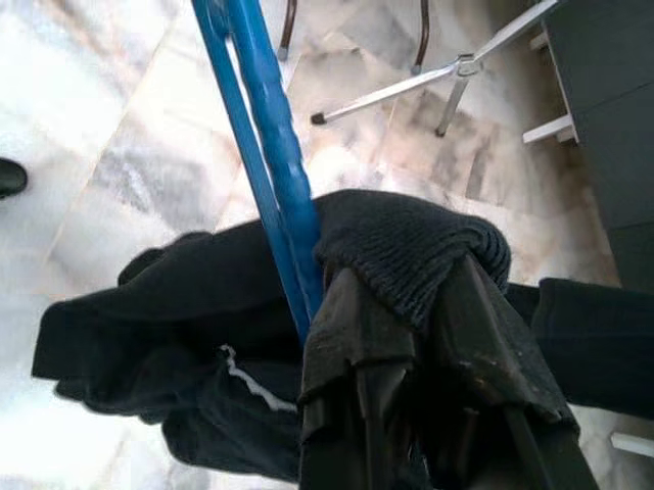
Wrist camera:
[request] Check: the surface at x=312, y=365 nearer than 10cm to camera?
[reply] yes
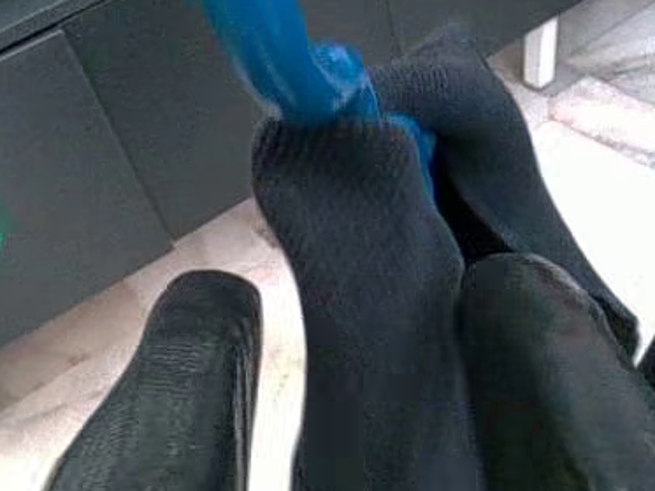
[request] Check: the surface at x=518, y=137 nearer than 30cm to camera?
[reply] yes
